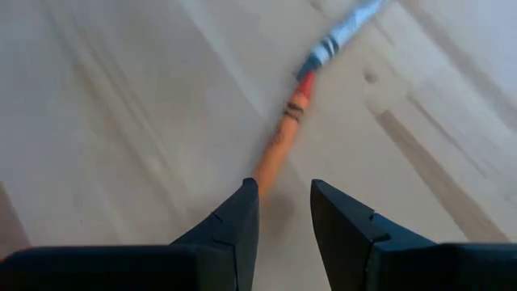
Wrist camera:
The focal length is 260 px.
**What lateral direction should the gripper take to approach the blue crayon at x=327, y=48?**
right

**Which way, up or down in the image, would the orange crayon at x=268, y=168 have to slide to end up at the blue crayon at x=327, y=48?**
up

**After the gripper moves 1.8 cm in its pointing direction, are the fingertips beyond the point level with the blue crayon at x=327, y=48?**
no

